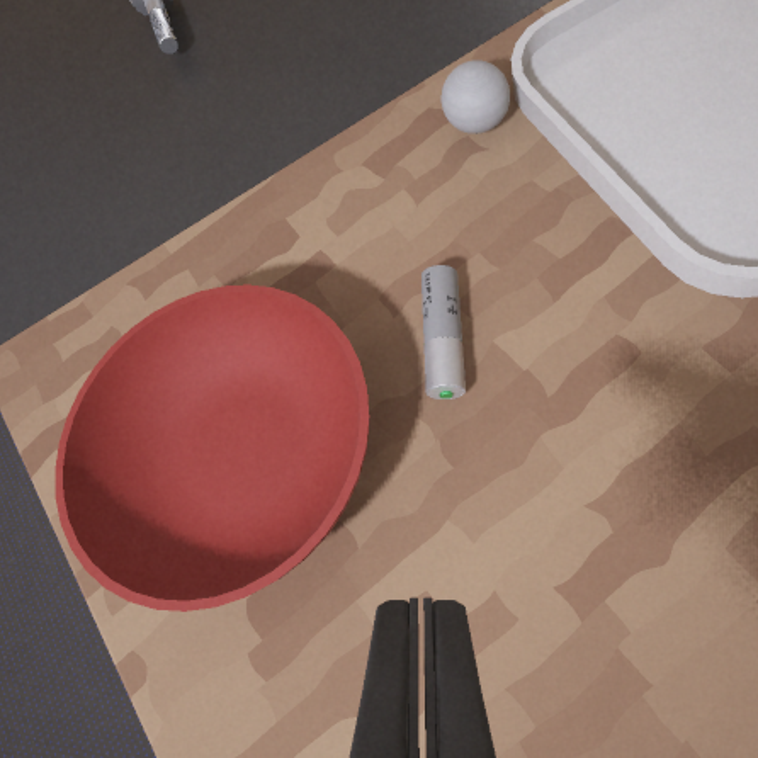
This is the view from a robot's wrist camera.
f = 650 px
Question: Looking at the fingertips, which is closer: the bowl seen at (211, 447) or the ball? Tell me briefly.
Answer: The bowl — that one's closer.

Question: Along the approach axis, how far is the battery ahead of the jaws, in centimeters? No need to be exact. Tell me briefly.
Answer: About 14 cm.

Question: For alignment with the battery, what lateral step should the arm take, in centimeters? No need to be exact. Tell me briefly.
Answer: That's 1 cm to the right.

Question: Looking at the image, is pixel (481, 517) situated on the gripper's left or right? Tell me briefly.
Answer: My answer: right.

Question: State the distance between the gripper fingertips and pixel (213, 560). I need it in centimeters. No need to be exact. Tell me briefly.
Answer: Roughly 14 cm.

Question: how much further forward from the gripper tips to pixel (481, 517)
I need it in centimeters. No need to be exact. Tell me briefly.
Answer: It's 10 cm.

